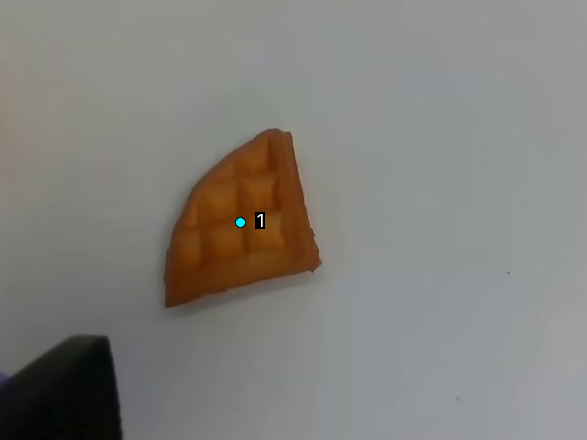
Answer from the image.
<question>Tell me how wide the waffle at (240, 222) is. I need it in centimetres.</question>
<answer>7.2 cm.</answer>
